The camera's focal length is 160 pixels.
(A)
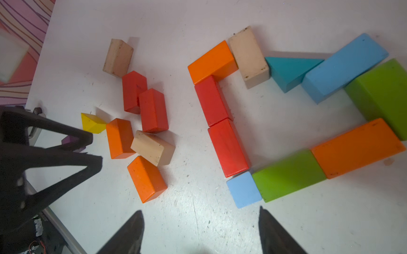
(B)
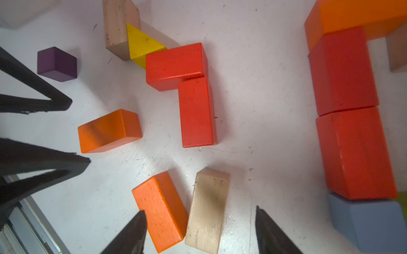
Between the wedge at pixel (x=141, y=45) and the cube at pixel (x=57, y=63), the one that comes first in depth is the wedge.
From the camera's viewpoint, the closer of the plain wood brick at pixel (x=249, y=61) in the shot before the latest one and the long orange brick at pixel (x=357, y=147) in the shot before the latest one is the long orange brick.
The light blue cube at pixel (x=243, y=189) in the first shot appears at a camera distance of 0.174 metres.
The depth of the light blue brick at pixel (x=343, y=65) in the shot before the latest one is 0.155 metres.
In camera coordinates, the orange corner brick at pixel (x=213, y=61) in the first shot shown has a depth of 0.208 metres.
